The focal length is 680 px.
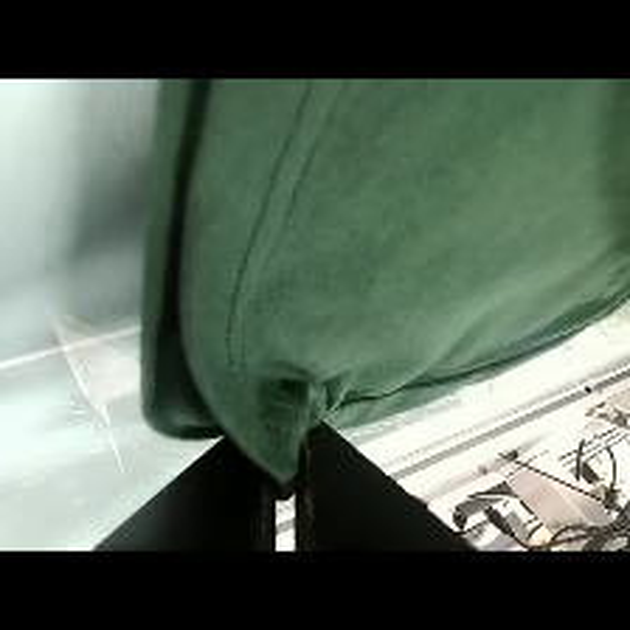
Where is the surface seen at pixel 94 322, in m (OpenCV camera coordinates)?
(-0.034, -0.001, 0.115)

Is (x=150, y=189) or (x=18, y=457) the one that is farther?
(x=18, y=457)

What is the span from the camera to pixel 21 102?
0.07m

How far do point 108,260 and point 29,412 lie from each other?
45mm

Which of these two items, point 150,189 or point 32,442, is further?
point 32,442

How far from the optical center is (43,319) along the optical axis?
0.11m

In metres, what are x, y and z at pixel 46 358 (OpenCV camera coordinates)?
(-0.043, 0.006, 0.118)

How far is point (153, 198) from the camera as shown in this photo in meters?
0.10

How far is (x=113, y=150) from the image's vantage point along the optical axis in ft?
0.28

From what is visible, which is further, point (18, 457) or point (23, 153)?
point (18, 457)

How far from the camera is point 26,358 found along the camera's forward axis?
0.12 meters

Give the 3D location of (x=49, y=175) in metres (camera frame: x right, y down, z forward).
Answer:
(-0.031, -0.019, 0.085)

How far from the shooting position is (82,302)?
0.359 ft

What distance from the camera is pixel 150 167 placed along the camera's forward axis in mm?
91

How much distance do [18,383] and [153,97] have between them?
6.4 cm

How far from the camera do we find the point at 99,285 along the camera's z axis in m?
0.11

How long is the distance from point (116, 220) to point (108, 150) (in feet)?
0.04

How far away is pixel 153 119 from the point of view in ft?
0.28
